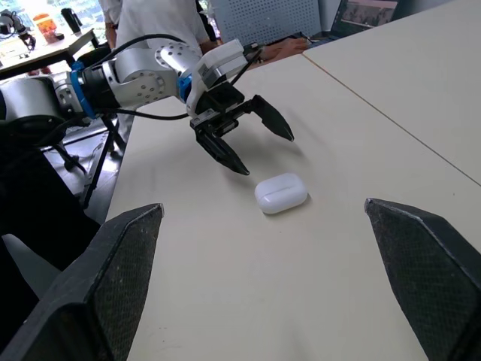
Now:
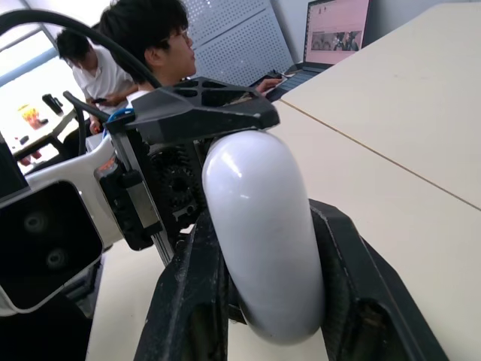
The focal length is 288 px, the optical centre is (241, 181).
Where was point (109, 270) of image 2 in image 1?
[122, 164]
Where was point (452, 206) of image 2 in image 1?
[419, 152]
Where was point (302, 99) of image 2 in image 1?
[321, 57]
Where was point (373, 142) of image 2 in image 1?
[372, 100]
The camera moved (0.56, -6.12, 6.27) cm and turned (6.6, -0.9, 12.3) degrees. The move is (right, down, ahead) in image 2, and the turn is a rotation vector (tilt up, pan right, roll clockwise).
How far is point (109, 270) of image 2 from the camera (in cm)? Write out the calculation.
Same point in image 1: (122, 164)
Lens distortion: small
Corrected for the turn = (122, 164) rotated by (-6.6, 0.9, -12.3) degrees = (129, 222)
Parallax in y = 222 - 270 = -48 px
Pixels from centre = 222 - 181 = 41 px
Depth = (focal length · move down - pixels from centre · move ahead) / parallax = (288 · (-6.12) - 41 · 6.27) / (-48) = (-1762.56 - 257.07) / (-48) = -2019.63 / (-48) = 42.1 cm
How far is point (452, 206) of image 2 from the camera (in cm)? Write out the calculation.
Same point in image 1: (419, 152)
Lens distortion: too large to triangulate
Estimated depth ≈ 25.5 cm
